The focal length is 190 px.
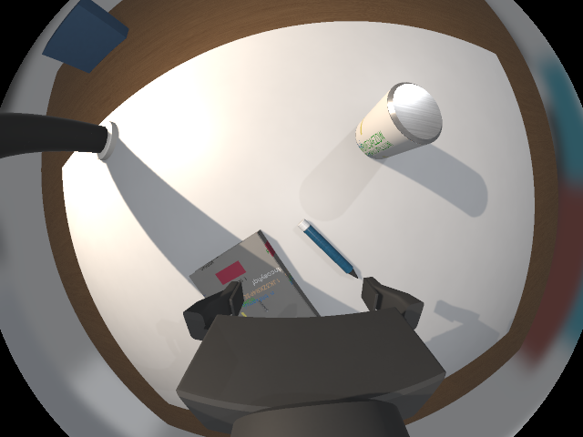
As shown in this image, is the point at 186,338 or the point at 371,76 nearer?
the point at 371,76

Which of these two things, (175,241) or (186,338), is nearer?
(175,241)

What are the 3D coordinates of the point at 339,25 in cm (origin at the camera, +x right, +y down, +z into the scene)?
(8.7, -35.2, 22.1)

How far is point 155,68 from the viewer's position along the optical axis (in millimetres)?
1039

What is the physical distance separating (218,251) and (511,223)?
0.664 meters

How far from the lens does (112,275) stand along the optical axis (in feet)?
1.052

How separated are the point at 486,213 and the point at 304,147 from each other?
39.9 cm

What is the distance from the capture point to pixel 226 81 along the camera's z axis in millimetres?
250

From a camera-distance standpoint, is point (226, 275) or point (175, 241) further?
point (175, 241)

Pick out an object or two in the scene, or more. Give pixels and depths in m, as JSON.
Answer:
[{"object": "can", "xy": [400, 122], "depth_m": 0.138}, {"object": "marker", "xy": [326, 247], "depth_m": 0.268}, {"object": "book", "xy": [256, 280], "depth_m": 0.272}]

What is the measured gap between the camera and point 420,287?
0.286m

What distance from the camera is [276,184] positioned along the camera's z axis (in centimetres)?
27.2

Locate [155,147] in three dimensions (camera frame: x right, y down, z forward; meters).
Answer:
(-0.243, -0.126, 0.271)

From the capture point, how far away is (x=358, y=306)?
296mm

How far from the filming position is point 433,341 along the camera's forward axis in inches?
12.08

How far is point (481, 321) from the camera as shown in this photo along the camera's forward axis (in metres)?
0.297

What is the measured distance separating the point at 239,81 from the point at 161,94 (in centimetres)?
16.2

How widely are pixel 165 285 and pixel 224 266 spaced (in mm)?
165
